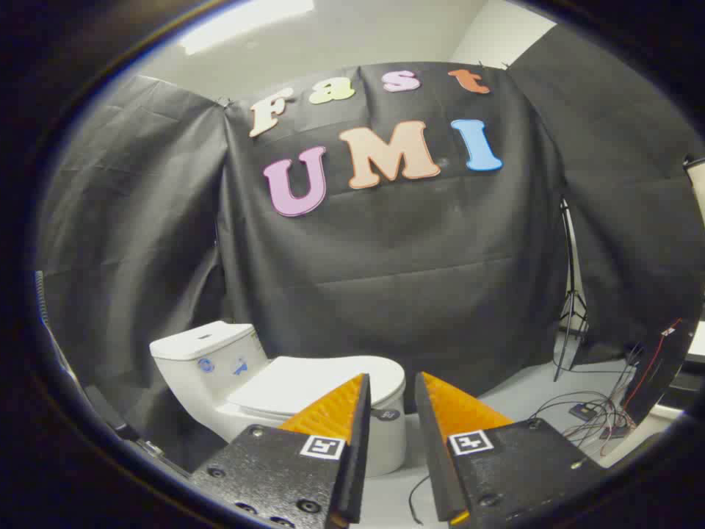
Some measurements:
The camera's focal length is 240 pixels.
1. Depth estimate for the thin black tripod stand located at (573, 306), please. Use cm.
70.8 cm
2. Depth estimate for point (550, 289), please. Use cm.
72.0 cm
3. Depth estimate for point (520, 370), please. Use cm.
71.0 cm
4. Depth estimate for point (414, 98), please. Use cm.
79.6 cm
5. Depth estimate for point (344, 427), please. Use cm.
8.6 cm
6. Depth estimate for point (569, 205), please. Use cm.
64.3 cm
